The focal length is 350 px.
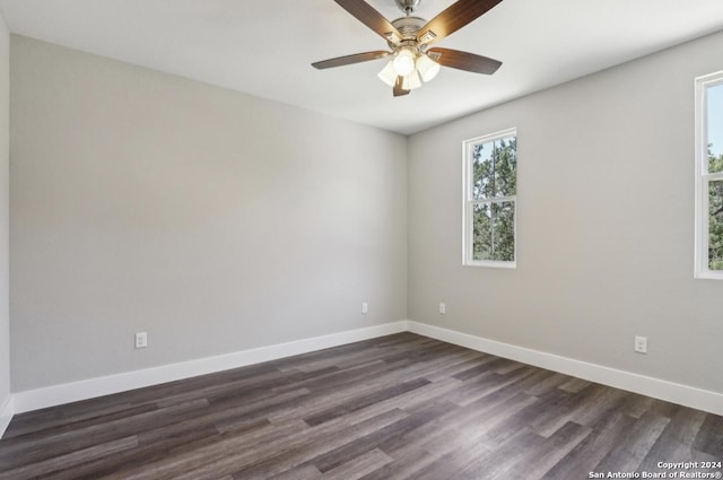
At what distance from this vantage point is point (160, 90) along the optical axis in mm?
2986

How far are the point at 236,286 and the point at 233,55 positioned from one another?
200cm

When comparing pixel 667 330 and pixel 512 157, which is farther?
pixel 512 157

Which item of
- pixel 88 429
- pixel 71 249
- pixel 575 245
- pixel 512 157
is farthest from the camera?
pixel 512 157

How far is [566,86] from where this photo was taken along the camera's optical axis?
3168mm

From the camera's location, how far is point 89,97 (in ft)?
8.86

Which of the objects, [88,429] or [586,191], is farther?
[586,191]

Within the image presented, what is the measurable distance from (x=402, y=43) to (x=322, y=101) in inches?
67.1

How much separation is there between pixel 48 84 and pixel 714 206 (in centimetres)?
491

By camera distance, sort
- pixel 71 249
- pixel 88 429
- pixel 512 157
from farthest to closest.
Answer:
pixel 512 157
pixel 71 249
pixel 88 429

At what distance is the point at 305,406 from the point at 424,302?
2.39 metres

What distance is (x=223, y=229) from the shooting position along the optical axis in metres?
3.29

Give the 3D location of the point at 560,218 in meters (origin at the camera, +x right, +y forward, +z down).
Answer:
(1.84, 3.23, -0.20)

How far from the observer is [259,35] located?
246cm

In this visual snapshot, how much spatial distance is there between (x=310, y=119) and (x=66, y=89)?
2.08 m

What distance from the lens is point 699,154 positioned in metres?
2.51

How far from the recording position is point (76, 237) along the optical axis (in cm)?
264

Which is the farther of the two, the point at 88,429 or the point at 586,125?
the point at 586,125

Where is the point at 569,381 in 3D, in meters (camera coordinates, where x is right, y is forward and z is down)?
(1.78, 2.98, 1.21)

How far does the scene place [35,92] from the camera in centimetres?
252

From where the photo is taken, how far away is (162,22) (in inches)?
91.7

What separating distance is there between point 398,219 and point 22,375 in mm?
3882

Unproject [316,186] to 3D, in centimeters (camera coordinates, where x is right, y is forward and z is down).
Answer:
(-50, 394, -60)
